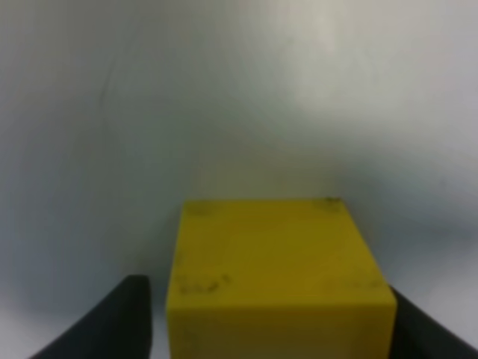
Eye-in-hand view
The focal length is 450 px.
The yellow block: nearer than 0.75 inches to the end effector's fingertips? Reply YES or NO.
NO
